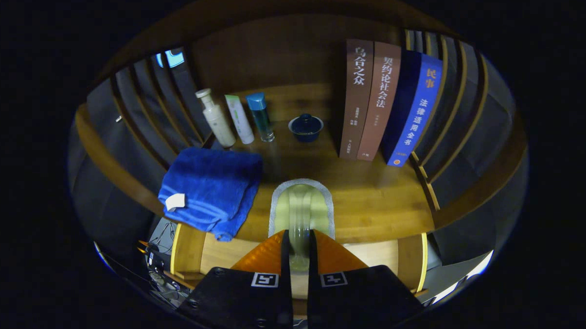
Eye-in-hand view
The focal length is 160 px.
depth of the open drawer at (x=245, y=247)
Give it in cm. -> 31.4 cm
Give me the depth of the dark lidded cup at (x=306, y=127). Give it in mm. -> 324 mm
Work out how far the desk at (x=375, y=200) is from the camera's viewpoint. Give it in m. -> 0.243 m
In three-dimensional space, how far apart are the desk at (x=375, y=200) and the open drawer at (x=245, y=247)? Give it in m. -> 0.305 m
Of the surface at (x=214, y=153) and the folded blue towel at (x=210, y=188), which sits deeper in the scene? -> the surface at (x=214, y=153)
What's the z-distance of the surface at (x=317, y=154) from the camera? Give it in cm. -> 33.3 cm
